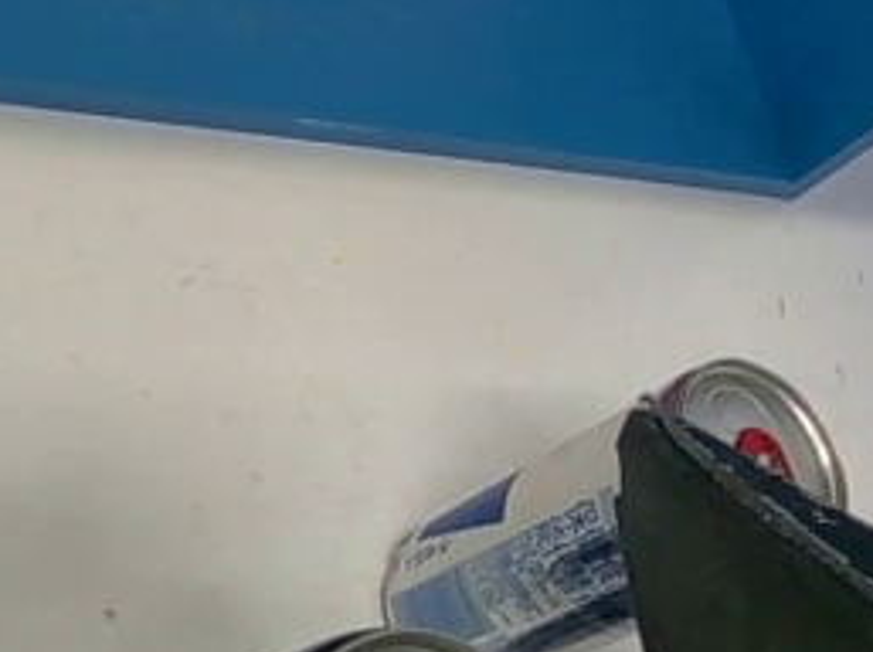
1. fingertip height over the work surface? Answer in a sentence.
The fingertips are 21.6 cm off the work surface.
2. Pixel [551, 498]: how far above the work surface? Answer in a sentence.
Relative to the work surface, the height of pixel [551, 498] is 8.4 cm.
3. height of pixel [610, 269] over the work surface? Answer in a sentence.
Measured up from the work surface, pixel [610, 269] is at 0.0 cm.
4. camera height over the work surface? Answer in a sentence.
The camera is 34.2 cm above the work surface.
